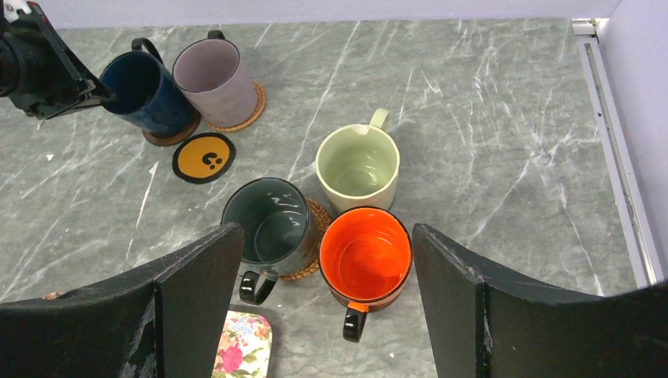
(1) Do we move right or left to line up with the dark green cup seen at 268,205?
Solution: Left
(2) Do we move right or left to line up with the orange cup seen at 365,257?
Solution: Right
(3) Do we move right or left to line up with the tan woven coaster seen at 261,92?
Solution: Left
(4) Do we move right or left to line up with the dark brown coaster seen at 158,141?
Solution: Left
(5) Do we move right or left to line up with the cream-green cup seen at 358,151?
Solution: Right
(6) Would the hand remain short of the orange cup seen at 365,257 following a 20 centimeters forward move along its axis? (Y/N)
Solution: N
